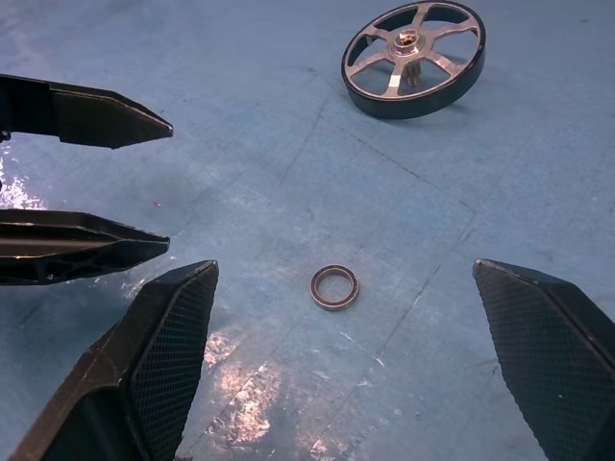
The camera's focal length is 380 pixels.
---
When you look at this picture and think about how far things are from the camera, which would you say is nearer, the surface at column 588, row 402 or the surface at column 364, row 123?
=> the surface at column 588, row 402
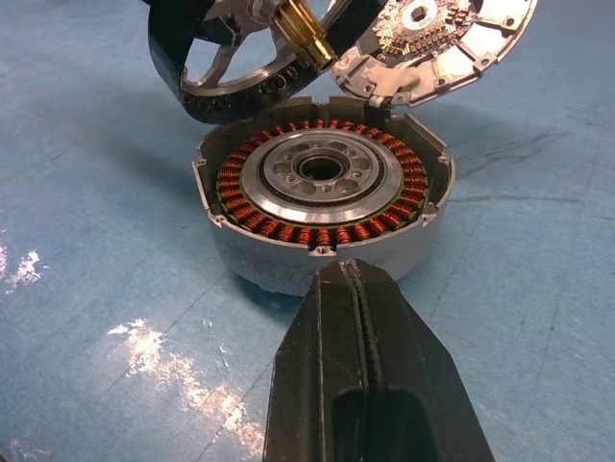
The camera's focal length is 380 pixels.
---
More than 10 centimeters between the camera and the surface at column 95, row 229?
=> yes
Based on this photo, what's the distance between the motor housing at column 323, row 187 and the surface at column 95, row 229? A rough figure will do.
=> 11 centimeters
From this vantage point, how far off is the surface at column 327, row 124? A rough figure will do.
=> 18 centimeters
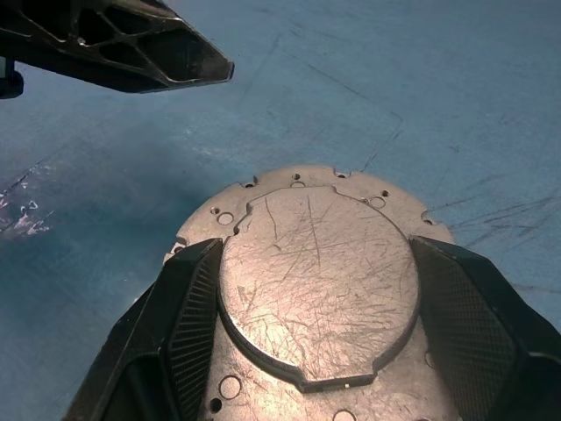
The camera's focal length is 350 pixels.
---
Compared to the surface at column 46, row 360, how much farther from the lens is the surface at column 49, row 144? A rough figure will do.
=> 7 centimeters
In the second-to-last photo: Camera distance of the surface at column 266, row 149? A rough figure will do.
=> 16 centimeters
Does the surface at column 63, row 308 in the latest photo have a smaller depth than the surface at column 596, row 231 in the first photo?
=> yes
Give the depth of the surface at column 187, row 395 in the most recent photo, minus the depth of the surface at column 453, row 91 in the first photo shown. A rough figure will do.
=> -15 centimeters
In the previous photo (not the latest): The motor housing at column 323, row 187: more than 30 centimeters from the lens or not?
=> no
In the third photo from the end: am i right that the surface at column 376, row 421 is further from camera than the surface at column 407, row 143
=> no
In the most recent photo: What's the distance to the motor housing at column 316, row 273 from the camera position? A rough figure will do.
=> 9 centimeters
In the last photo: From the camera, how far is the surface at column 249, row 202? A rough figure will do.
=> 11 centimeters
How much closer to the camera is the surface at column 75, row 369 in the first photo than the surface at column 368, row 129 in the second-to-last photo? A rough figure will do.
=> 11 centimeters
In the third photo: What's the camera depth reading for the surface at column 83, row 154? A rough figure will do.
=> 19 centimeters
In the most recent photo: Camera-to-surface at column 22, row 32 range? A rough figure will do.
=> 8 centimeters
